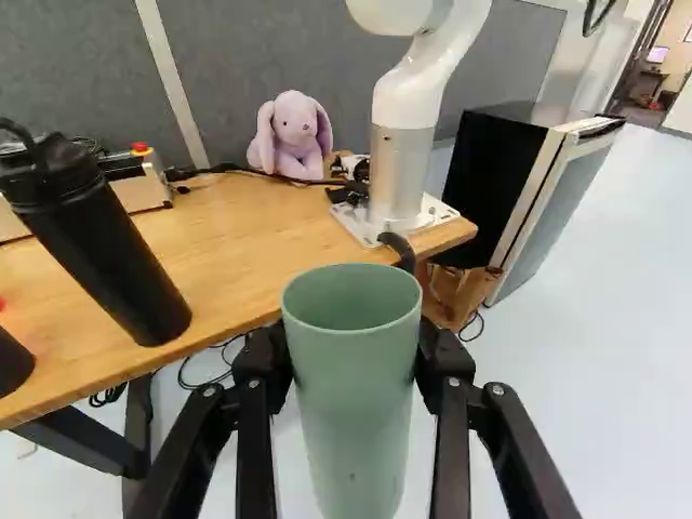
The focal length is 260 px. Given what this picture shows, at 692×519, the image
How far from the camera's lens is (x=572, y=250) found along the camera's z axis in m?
1.692

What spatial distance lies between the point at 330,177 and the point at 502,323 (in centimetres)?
106.2

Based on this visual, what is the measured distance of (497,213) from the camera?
1042mm

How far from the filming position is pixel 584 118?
0.964 meters

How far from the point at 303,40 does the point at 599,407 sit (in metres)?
1.620

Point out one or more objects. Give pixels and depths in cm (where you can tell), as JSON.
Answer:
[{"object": "red button", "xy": [140, 146], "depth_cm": 59.2}, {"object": "green cup", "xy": [357, 400]}]

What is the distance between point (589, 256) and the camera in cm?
164.3

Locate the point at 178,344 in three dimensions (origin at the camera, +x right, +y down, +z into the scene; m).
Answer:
(-0.232, 0.099, 0.341)

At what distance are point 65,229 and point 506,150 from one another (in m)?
1.156

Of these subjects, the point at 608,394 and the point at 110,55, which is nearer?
the point at 110,55

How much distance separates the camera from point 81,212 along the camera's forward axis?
218 millimetres

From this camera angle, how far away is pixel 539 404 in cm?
96.3

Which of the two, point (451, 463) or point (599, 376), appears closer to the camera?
point (451, 463)

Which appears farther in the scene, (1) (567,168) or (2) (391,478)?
(1) (567,168)

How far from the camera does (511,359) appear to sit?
3.601 ft

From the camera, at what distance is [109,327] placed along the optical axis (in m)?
0.360

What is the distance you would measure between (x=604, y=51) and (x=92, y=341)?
2.668m

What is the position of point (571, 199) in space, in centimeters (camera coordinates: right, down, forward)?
(92.3, -30.0, 107.6)
